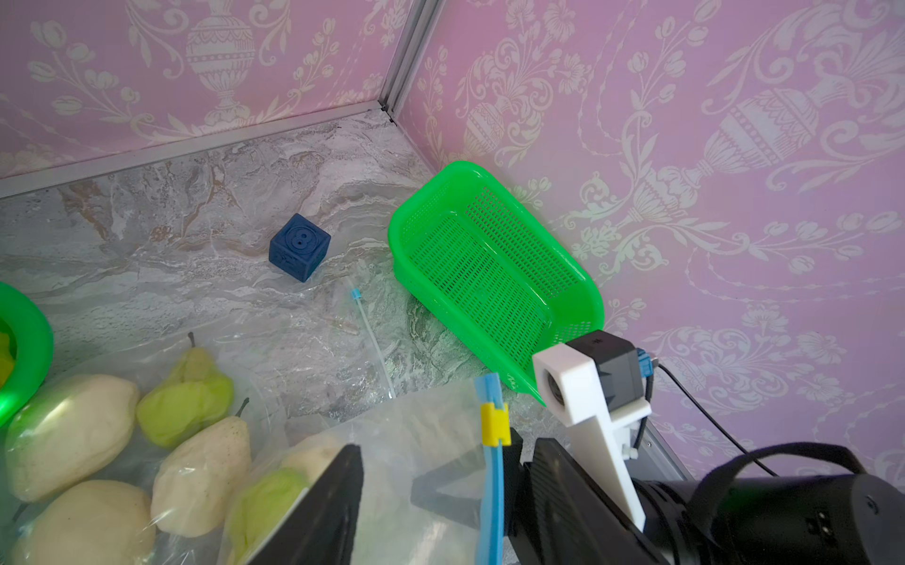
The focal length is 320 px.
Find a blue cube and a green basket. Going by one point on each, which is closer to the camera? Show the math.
Blue cube: pixel (300, 244), depth ~ 41.1 cm
Green basket: pixel (485, 267), depth ~ 61.0 cm
Comparison: 41.1 < 61.0
Closer: blue cube
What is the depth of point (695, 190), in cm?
44.4
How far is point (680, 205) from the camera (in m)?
0.462
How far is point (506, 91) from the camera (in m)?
0.547
